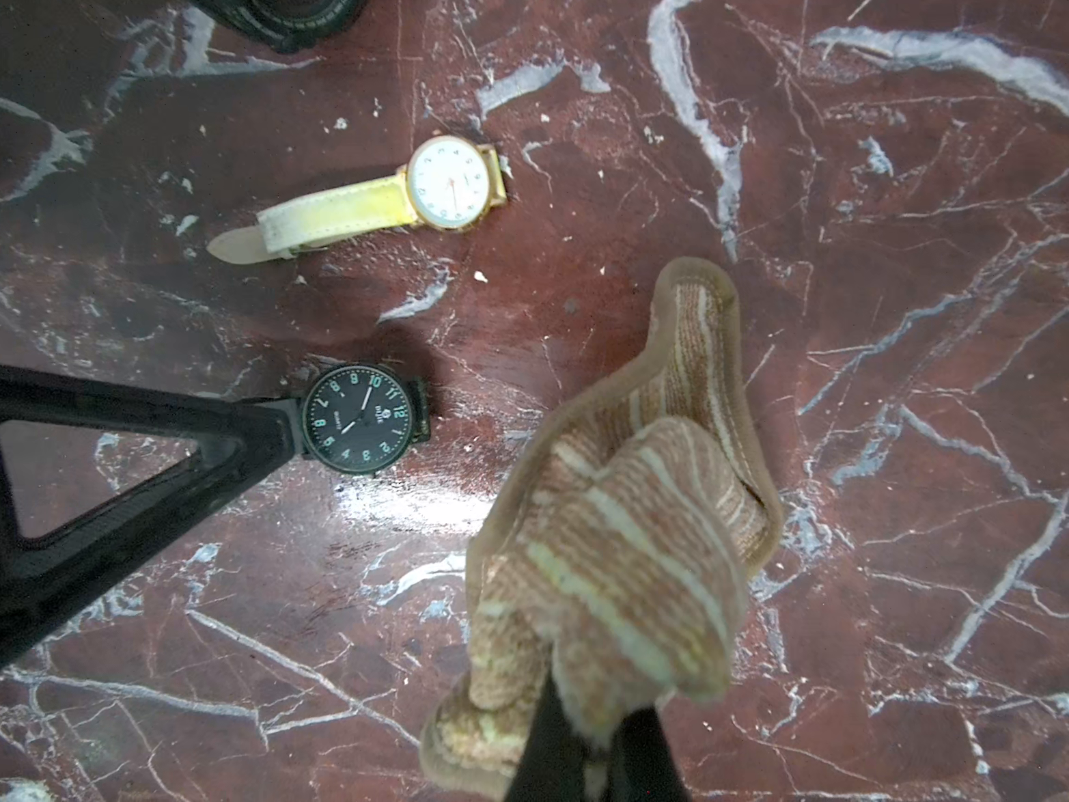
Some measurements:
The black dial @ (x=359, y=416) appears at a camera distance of 17.4 cm.
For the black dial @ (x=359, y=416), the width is 4.1 cm.
